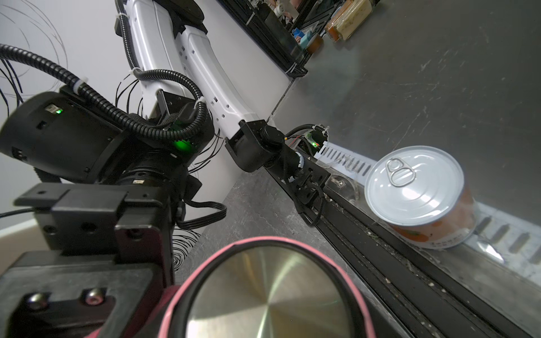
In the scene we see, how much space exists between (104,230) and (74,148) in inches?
3.78

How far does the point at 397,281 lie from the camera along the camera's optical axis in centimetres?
20.2

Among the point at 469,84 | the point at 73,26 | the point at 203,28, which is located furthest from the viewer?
the point at 73,26

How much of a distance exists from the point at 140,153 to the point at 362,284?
0.925 feet

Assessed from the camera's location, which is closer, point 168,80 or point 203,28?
point 168,80

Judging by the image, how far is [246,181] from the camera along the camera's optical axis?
0.59m

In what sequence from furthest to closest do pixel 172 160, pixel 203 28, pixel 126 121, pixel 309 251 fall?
pixel 203 28
pixel 172 160
pixel 126 121
pixel 309 251

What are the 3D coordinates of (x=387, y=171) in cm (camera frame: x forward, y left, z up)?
(19.7, -12.4, 0.0)

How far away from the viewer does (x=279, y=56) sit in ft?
2.02

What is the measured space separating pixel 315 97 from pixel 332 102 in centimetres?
7.9

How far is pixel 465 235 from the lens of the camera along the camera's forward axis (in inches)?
6.75

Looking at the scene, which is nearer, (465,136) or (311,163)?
(465,136)

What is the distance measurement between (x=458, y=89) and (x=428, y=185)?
0.17m

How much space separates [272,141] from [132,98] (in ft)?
1.52

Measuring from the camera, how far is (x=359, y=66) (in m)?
0.42

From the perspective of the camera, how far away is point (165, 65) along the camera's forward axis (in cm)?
27.1

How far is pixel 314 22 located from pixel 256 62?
1.232ft

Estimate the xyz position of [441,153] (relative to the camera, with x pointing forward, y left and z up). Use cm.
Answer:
(16.5, -15.1, 1.4)

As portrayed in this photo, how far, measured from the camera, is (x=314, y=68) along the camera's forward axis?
578mm

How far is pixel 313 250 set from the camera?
8.0 cm

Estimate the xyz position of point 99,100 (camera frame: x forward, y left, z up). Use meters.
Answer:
(0.163, 0.147, 0.057)

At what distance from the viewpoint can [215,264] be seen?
7.4cm

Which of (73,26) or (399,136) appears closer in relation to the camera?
(399,136)
